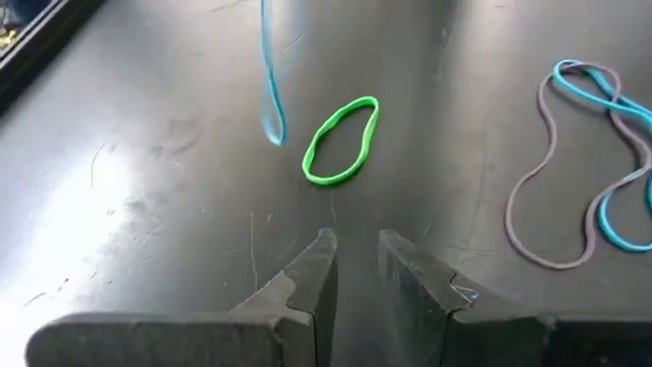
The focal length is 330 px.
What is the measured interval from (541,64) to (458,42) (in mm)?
62

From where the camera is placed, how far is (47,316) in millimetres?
204

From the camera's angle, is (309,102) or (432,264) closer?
(432,264)

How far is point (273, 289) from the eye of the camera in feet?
0.218

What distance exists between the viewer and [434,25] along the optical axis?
0.891 ft

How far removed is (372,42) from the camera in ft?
0.898

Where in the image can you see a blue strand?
(271, 70)

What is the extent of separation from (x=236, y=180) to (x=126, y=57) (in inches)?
7.84

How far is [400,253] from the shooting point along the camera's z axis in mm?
86

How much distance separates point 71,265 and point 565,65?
1.203 feet

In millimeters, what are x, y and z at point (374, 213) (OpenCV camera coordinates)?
(28, 16, 203)

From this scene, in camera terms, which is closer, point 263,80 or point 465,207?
point 465,207

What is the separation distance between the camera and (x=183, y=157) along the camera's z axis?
9.73 inches

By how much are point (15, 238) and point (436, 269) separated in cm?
29.9

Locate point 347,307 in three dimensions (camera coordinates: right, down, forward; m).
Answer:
(0.010, 0.066, 0.181)

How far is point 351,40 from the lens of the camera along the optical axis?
0.914 feet

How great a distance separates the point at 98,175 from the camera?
0.825 feet

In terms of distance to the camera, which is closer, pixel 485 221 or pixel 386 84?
pixel 485 221

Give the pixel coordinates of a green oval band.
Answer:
[341,142]
